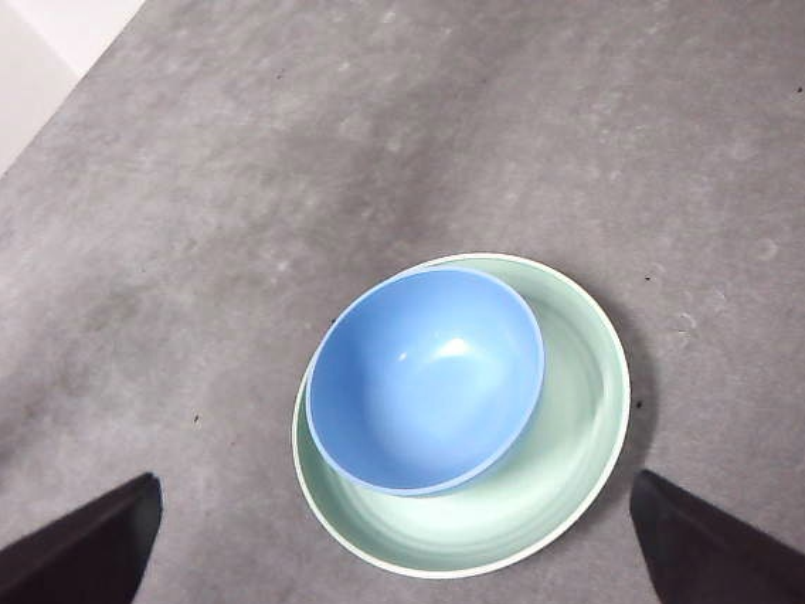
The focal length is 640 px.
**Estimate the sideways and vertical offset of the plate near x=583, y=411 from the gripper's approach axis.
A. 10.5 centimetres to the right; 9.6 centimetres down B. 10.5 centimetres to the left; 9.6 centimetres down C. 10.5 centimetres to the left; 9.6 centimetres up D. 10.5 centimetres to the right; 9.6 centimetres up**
A

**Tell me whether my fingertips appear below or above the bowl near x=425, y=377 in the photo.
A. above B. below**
B

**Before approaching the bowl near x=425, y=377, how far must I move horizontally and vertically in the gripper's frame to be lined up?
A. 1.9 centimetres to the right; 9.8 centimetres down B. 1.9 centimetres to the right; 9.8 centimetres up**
A

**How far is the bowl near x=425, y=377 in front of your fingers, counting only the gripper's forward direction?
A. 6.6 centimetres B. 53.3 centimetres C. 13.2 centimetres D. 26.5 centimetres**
D

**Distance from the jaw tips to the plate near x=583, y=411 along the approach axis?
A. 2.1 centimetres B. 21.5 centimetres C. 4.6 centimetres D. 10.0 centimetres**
B

